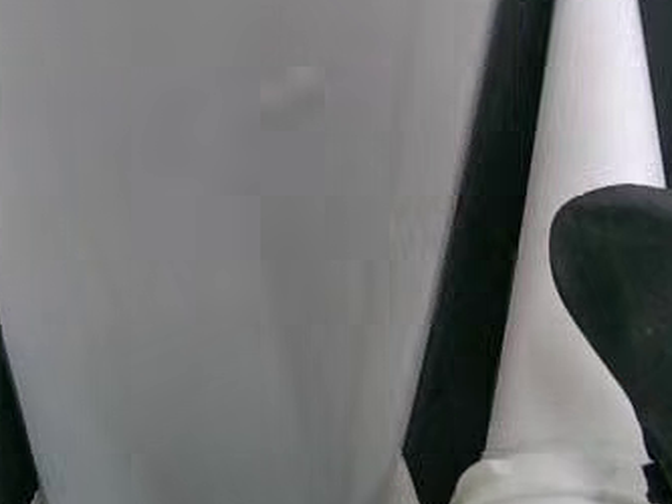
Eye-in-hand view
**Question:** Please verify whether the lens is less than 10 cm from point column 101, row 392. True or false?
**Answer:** True

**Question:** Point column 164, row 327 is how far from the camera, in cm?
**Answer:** Its depth is about 6.1 cm.

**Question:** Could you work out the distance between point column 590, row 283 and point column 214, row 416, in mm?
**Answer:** roughly 52 mm

